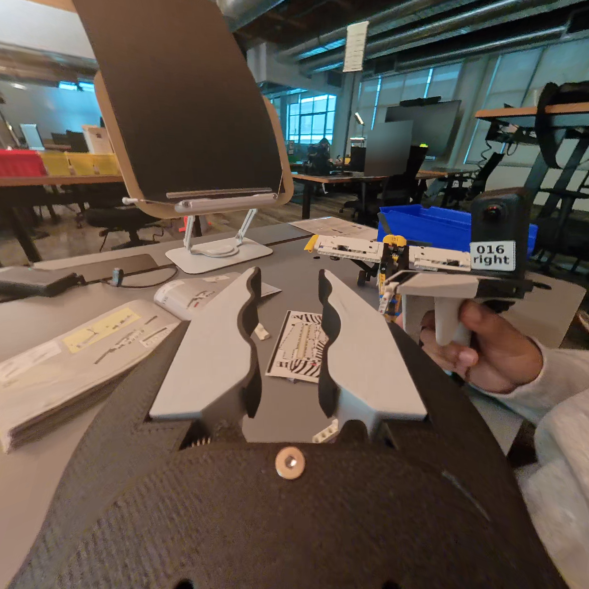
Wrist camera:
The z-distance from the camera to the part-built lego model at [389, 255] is 40 centimeters.
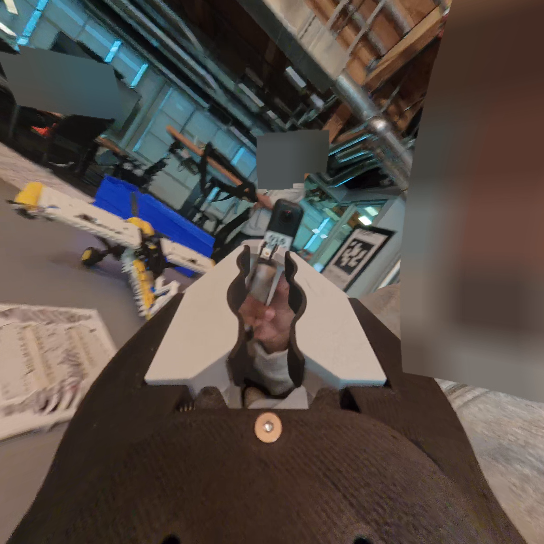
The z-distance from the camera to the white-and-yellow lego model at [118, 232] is 32 centimeters.
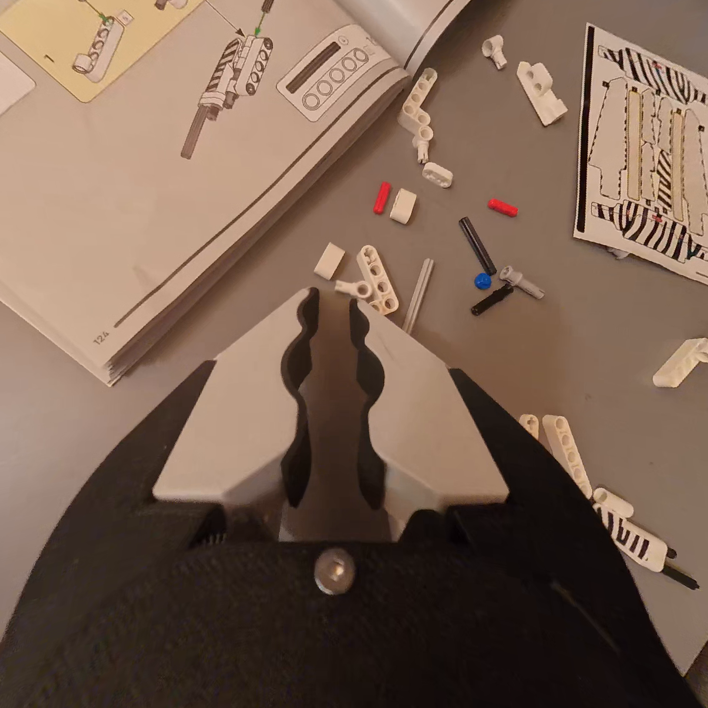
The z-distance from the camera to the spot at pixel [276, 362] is 10 centimeters.
